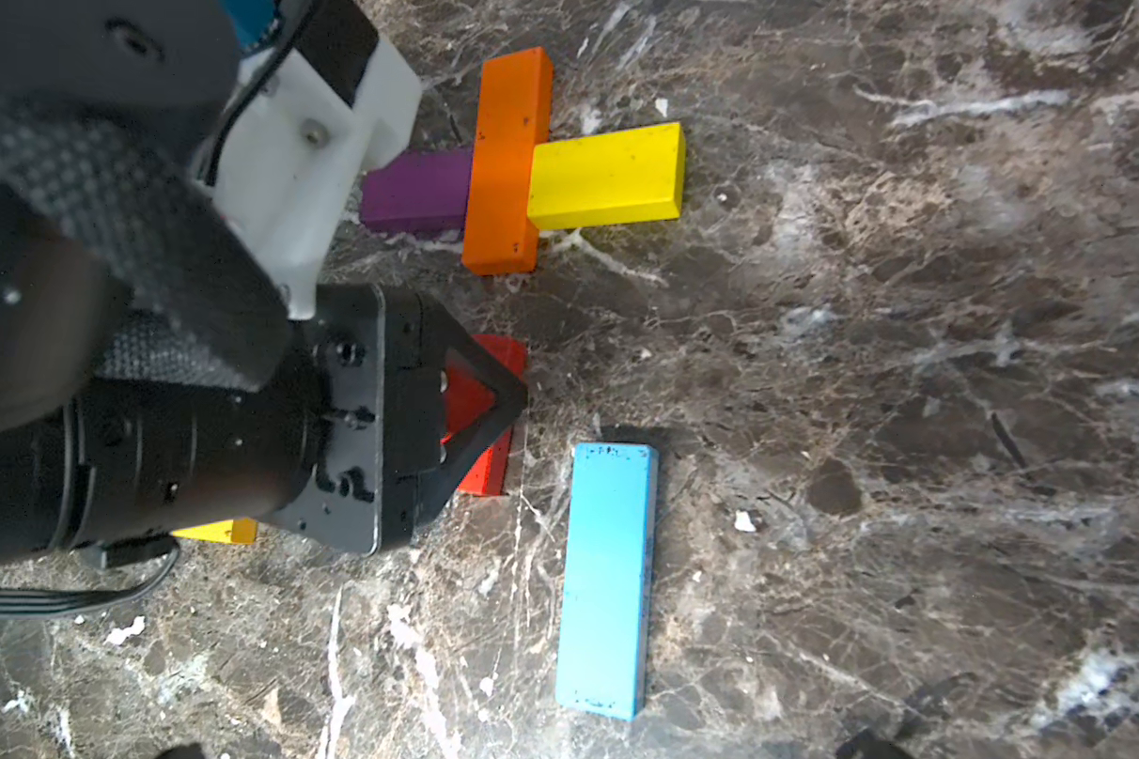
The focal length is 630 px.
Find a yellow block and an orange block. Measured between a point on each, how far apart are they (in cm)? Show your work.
Yellow block: at (604, 180), depth ≈ 24.5 cm
Orange block: at (517, 79), depth ≈ 27.2 cm
Gap across the image ≈ 6.1 cm
Depth gap = 27.2 - 24.5 = 2.7 cm
Straight-line distance = sqrt(gap across the image^2 + depth gap^2) = sqrt(6.1^2 + 2.7^2) = 6.7 cm
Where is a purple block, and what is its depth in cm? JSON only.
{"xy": [416, 196], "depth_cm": 28.6}
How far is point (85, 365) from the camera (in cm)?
9.8
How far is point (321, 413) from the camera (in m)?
0.169
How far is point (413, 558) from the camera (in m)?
0.273
